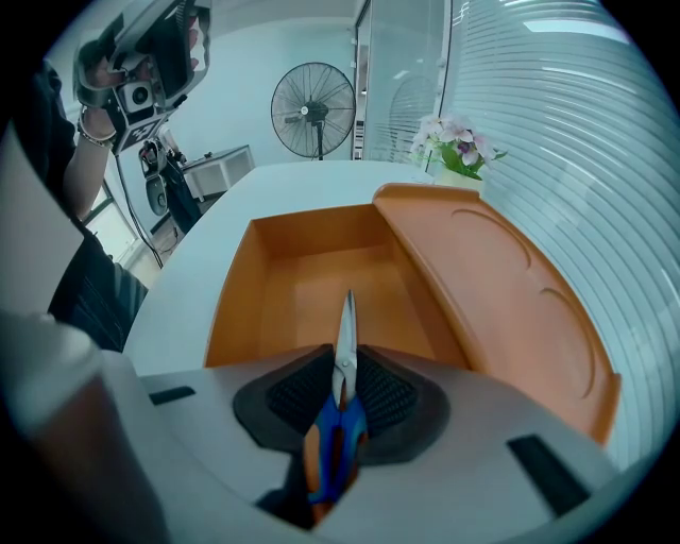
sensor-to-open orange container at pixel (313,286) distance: 15 centimetres
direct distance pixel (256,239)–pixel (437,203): 18 centimetres
